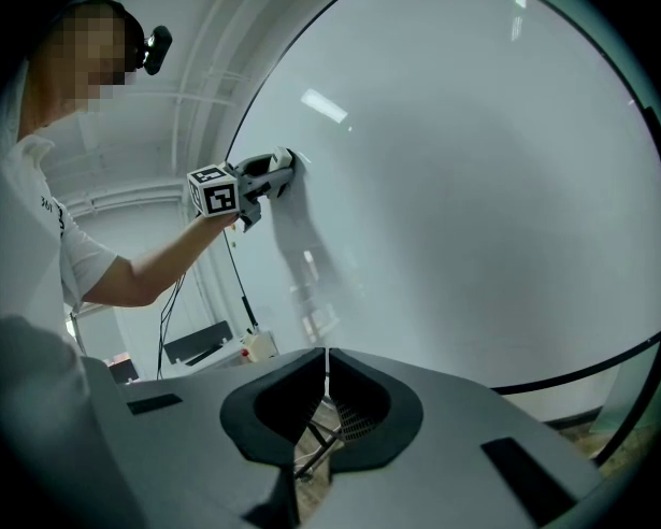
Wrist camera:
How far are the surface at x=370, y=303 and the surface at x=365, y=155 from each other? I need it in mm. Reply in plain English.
Best guess: 244 millimeters.
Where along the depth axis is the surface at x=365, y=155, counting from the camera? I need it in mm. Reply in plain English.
Roughly 218 millimeters from the viewpoint.
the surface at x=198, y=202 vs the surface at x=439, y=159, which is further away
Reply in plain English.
Looks like the surface at x=198, y=202.
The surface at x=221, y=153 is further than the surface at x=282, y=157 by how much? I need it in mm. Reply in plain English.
Something like 1274 millimeters.
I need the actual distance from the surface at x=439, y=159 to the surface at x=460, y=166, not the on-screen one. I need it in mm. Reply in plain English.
Roughly 28 millimeters.
